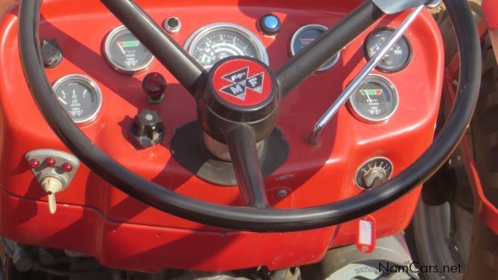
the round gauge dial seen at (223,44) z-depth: 5 feet
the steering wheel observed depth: 4 feet
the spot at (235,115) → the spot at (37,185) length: 1 foot
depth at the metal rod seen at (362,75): 4 feet
